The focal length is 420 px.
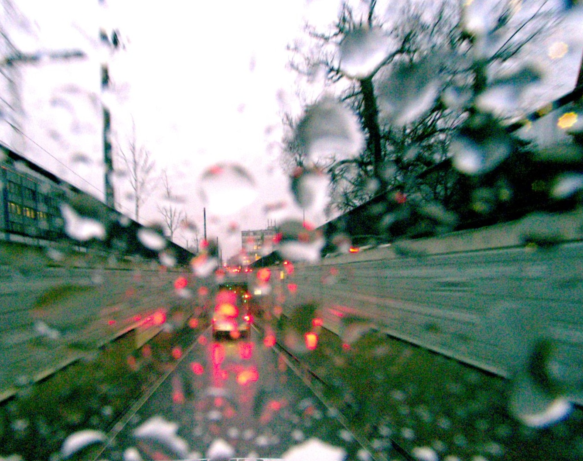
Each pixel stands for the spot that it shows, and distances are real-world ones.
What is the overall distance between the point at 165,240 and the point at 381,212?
9316 millimetres

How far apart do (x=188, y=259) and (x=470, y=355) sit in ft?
65.5

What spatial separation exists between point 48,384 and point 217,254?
33.0m

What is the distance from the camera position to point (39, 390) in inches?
159

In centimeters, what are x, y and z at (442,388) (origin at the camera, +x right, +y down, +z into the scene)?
(191, 204, 560)

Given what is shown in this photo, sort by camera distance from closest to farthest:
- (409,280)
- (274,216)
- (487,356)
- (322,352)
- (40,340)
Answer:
(40,340), (487,356), (409,280), (322,352), (274,216)

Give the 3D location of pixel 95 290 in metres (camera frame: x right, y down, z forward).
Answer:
(-3.14, 0.93, 6.28)

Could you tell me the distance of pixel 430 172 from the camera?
6.68 metres

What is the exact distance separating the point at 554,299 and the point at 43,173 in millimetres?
5714

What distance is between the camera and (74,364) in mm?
5137

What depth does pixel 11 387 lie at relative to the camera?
3.47m

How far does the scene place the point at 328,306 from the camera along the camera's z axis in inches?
467

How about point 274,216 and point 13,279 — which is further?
point 274,216

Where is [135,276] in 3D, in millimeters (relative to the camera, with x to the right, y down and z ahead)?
(-3569, 1030, 9118)

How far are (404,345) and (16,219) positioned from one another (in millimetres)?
5748

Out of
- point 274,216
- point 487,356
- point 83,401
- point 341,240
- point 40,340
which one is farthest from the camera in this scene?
point 274,216

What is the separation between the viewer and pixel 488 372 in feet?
15.4

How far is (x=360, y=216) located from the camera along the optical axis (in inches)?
392

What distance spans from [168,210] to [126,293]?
1938cm

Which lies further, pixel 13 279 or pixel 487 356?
pixel 487 356

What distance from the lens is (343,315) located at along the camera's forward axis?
33.6 feet

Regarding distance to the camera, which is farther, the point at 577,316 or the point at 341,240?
the point at 341,240

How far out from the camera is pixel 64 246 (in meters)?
5.52
